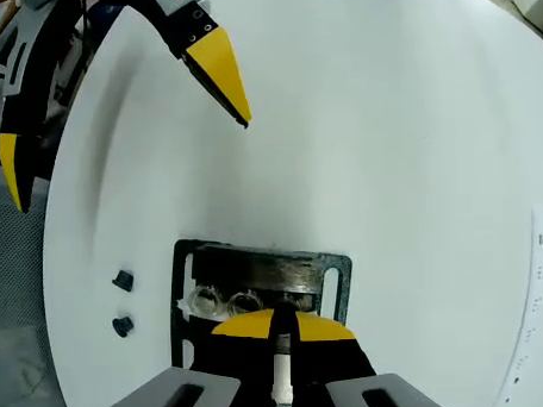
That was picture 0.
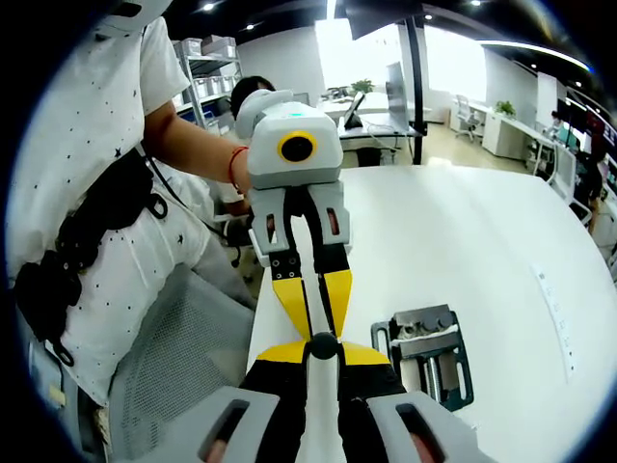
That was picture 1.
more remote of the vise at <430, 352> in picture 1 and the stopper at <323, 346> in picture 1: vise
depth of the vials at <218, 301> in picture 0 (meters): 0.15
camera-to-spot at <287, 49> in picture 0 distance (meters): 0.22
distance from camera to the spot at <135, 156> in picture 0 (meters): 0.21
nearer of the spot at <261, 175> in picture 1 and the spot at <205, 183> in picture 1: spot at <261, 175> in picture 1
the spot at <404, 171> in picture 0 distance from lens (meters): 0.20
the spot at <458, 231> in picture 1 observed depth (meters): 0.37
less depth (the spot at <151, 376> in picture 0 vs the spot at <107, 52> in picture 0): spot at <151, 376> in picture 0
